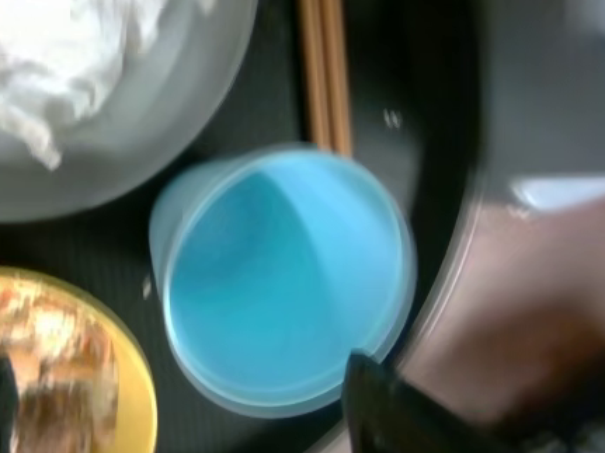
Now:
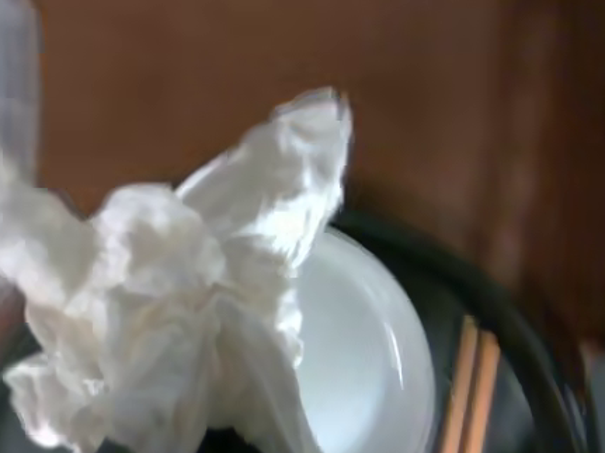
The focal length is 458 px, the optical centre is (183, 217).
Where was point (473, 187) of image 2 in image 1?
out of view
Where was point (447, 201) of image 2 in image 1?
out of view
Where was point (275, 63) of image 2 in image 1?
out of view
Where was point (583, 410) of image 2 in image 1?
out of view
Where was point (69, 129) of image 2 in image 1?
out of view
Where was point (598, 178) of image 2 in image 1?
out of view
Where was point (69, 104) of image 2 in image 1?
out of view
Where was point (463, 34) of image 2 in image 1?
out of view
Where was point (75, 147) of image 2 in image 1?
out of view
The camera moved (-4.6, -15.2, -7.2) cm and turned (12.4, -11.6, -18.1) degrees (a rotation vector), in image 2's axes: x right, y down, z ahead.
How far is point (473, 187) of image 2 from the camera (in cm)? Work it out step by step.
Match in image 1: out of view, so can't triangulate
Estimated depth ≈ 27.9 cm
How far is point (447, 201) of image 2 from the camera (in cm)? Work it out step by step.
Match in image 1: out of view, so can't triangulate
Estimated depth ≈ 27.9 cm
